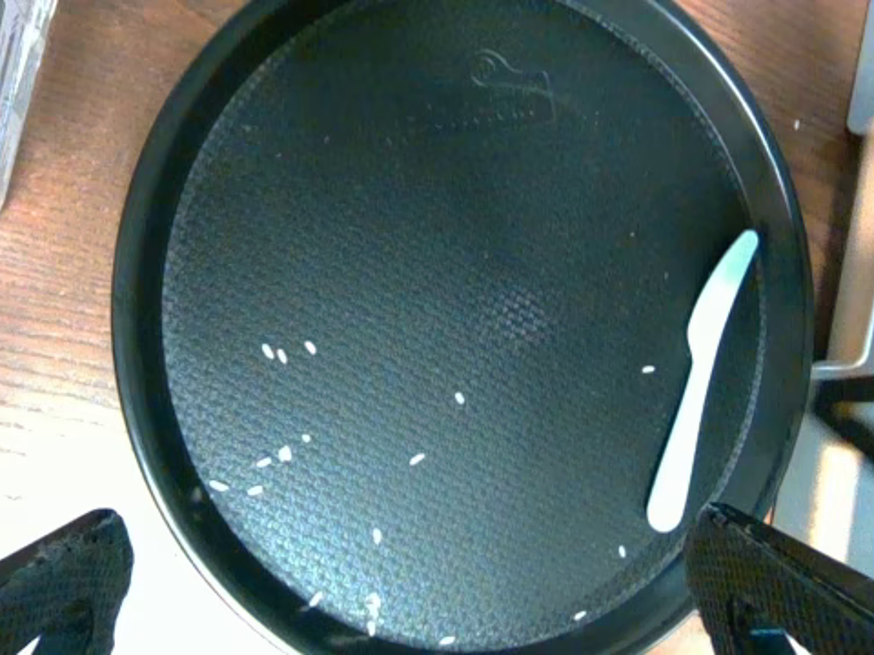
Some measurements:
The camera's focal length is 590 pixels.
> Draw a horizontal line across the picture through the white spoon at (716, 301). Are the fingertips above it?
No.
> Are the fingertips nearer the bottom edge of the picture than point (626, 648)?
No.
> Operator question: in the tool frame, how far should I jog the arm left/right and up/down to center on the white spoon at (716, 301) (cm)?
Move 17.1 cm to the right and 5.9 cm down.
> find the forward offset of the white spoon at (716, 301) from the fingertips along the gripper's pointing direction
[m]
The white spoon at (716, 301): 0.232 m.
